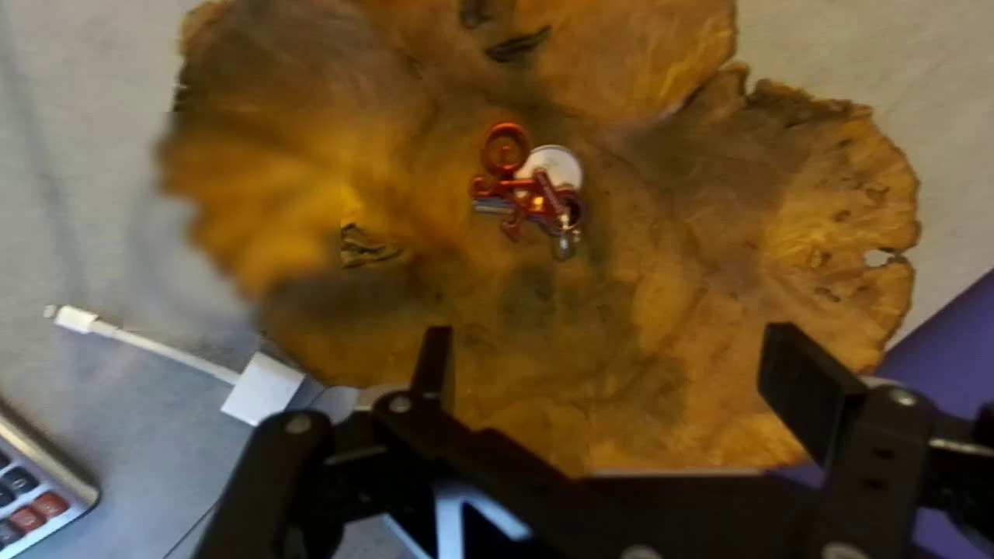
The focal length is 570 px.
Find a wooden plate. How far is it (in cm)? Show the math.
Location: (699, 256)
Endpoints: (171, 238), (919, 238)
Size in the image = 919 − 171 = 748 px
Physical size ≈ 32.8 cm
Distance = focal length × physical size / size in the image = 570 × 32.8 / 748 = 25.0 cm
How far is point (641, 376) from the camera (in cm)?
29.7
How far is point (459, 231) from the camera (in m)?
0.26
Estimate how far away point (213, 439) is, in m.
0.30
